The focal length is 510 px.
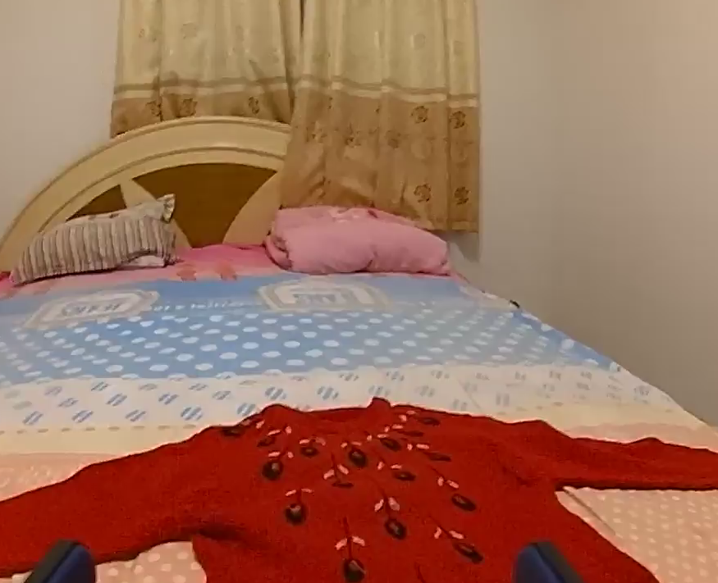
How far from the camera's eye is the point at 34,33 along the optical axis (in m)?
1.600

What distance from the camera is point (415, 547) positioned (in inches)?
13.93

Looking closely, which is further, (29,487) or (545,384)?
(545,384)

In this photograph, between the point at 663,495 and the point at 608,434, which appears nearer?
the point at 663,495

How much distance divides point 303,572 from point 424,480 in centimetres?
17.0

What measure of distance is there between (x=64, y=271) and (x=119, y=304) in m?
0.582

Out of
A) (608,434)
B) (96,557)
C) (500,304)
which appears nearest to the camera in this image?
(96,557)

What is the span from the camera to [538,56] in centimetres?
208.3

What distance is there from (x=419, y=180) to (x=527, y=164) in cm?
55.5

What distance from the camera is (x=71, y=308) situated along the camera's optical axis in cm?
110.1

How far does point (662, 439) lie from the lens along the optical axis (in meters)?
0.605

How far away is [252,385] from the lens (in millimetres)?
689

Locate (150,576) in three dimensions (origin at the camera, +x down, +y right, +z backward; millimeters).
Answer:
(211, -157, -309)

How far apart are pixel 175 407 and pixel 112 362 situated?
22.8 centimetres

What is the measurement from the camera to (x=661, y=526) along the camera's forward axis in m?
0.391

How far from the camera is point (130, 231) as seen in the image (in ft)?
5.334

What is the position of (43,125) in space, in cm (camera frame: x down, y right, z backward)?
(-75.6, -123.9, -169.1)

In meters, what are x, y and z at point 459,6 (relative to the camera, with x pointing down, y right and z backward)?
(-1.287, 0.469, -1.948)

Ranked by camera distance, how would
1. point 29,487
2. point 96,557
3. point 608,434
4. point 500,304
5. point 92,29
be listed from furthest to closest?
point 92,29 → point 500,304 → point 608,434 → point 29,487 → point 96,557

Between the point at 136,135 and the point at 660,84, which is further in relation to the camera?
the point at 136,135

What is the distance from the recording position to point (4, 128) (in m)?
1.641

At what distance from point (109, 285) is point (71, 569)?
1421 millimetres

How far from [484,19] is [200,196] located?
4.919ft
